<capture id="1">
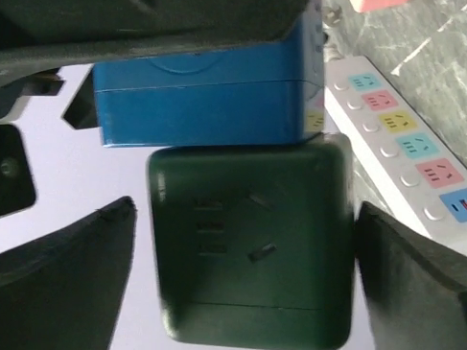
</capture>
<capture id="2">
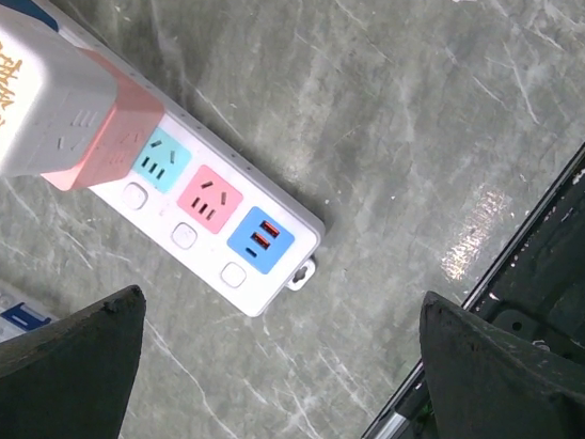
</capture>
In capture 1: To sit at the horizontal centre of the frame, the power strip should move left.
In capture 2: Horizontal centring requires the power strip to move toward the right.
